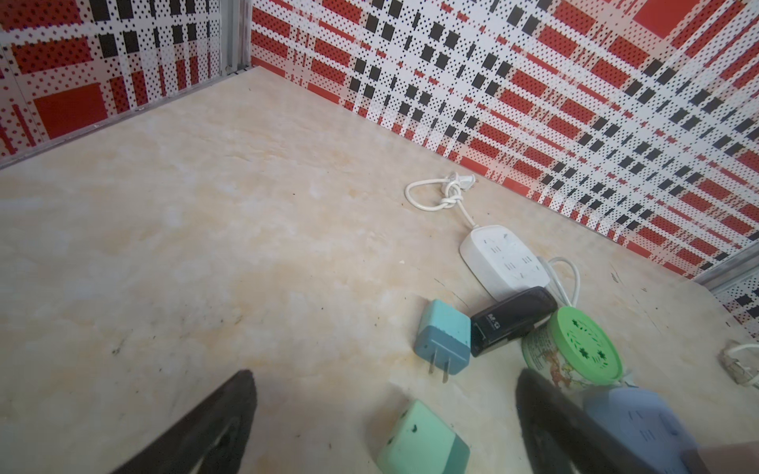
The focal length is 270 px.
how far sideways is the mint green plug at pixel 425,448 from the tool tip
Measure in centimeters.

Right by 2.5 cm

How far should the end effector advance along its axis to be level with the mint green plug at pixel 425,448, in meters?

0.028 m

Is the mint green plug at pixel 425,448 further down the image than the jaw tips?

Yes

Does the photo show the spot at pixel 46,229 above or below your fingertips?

Above

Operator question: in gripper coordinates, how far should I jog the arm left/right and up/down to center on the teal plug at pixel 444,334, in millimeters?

Right by 51 mm / down by 82 mm

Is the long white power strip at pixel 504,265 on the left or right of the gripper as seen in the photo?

Right

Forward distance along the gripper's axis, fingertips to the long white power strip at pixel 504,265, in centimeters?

20.6 cm

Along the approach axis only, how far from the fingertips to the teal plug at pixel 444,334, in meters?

0.102 m

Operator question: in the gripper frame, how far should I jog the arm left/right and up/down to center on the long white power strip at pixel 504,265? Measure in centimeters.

Right by 14.5 cm / down by 8.6 cm

